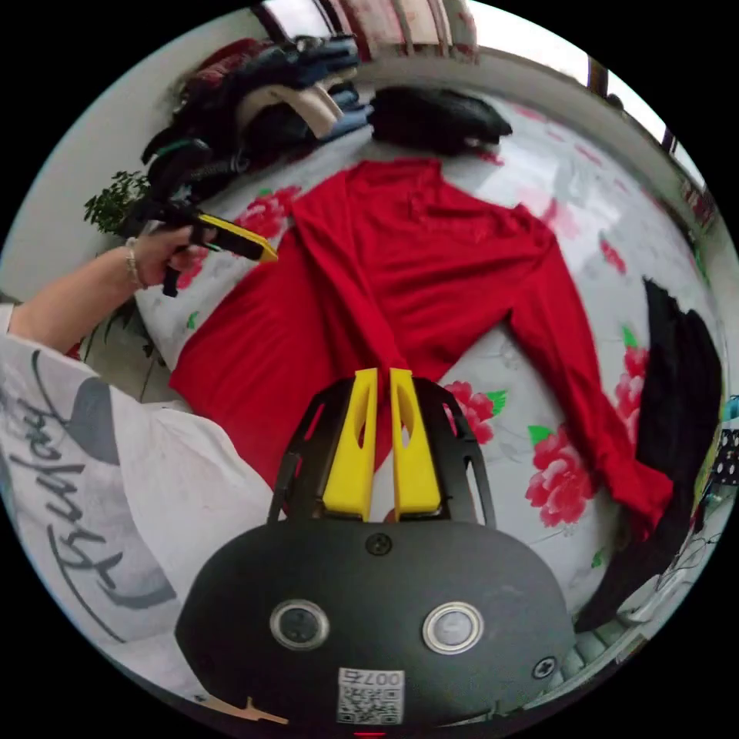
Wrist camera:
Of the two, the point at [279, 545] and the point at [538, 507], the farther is the point at [538, 507].
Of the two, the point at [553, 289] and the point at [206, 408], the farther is the point at [206, 408].
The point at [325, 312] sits 23.9 centimetres from the camera.
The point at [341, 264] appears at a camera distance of 24.0 centimetres.
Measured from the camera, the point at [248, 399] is 24.1 centimetres away.
